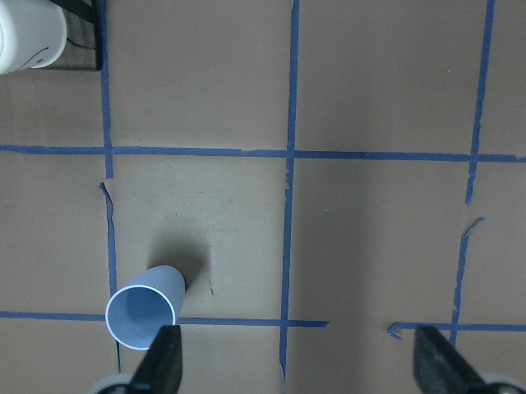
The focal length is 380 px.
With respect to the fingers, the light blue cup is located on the left.
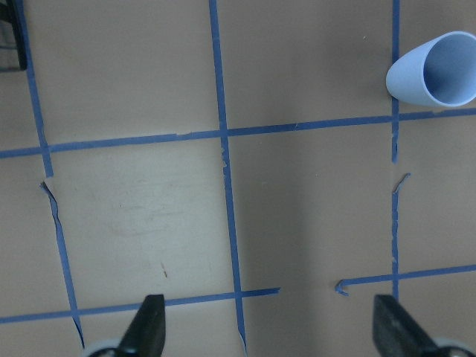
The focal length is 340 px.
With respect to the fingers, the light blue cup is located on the right.
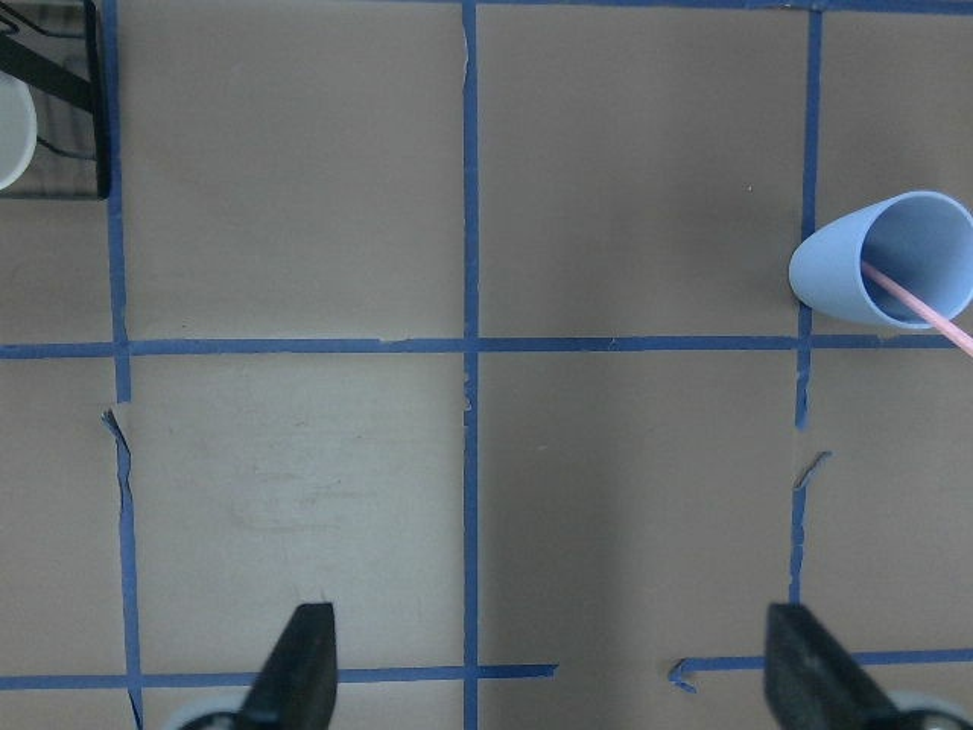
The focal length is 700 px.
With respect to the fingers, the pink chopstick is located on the right.
